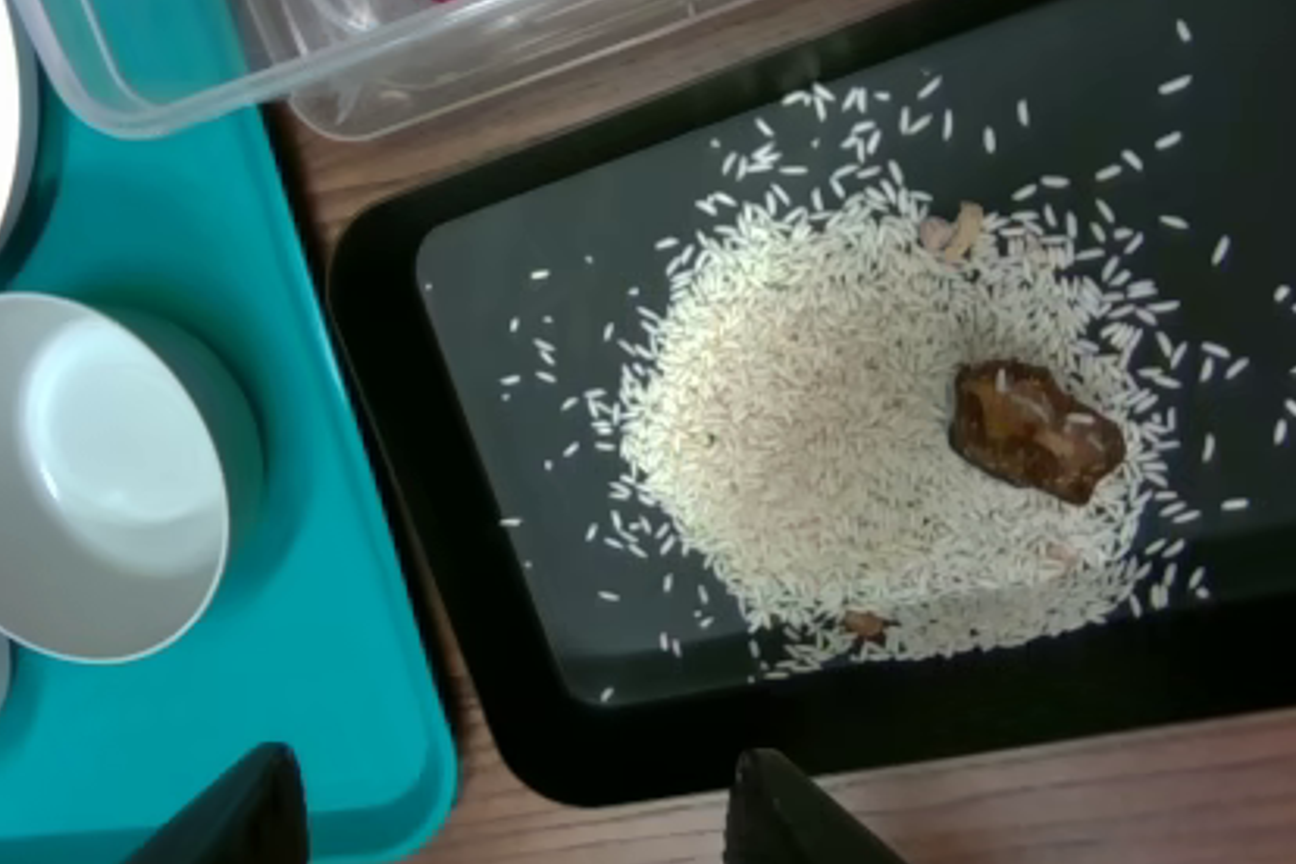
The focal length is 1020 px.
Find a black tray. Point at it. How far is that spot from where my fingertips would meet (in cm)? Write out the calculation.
Where the fingertips would meet: at (509, 804), depth ≈ 9.5 cm
Black tray: at (1281, 649), depth ≈ 26.0 cm
Ahead = object depth − fingertip depth = 26.0 − 9.5 = 16.5 cm
Right of the fingertips ≈ 20.0 cm
Down from the fingertips ≈ 2.2 cm
Straight-line distance = √(ahead² + right² + down²) = √(16.5² + 20.0² + 2.2²) = 26.0 cm
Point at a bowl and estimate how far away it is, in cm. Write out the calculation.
Pixel: (76, 446)
Edges: (38, 650), (105, 315)
Size in the image = √((105 − 38)² + (650 − 315)²) = 342 px
Physical size ≈ 11.3 cm
Depth = focal length × physical size / size in the image = 1020 × 11.3 / 342 = 33.7 cm
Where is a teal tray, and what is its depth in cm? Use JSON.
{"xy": [161, 233], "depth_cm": 33.3}
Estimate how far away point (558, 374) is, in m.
0.311
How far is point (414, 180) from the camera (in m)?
0.307
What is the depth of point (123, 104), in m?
0.218
